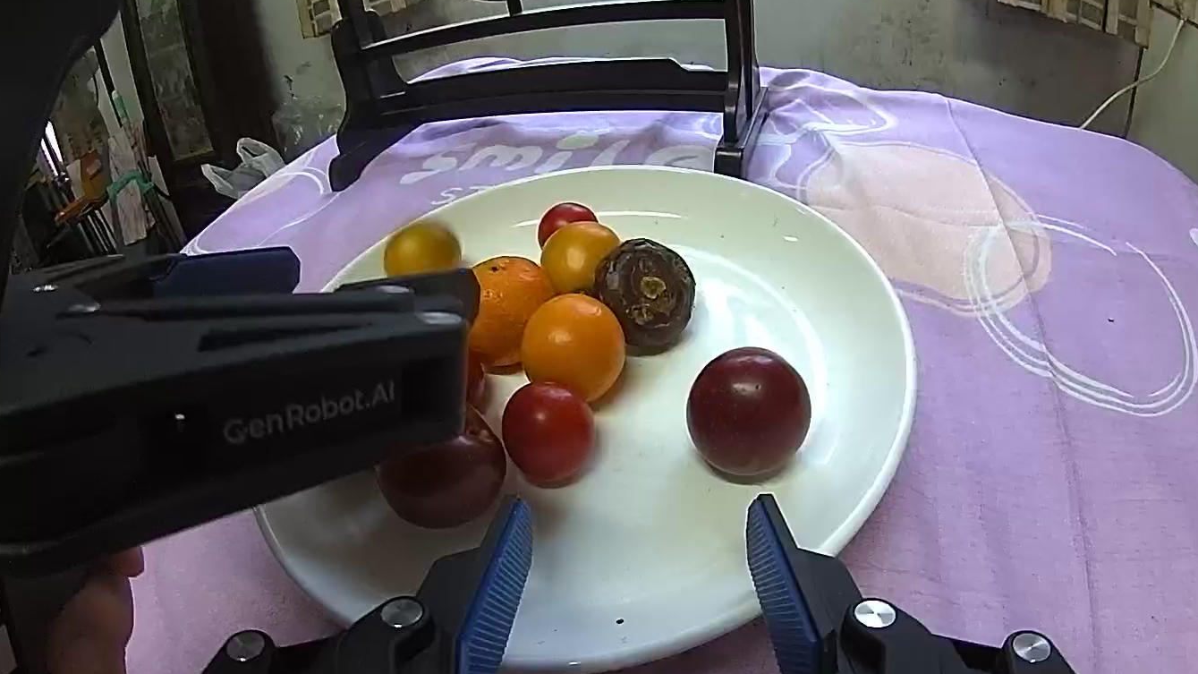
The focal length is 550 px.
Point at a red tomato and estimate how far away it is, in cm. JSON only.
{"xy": [546, 420], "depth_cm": 16.5}
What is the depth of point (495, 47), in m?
0.979
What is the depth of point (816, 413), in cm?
18.5
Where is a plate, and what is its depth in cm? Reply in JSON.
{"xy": [640, 549], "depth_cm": 16.0}
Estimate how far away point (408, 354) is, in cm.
7.8
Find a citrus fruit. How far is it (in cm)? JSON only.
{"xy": [575, 335], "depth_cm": 18.3}
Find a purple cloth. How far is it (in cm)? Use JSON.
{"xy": [1028, 504], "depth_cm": 15.4}
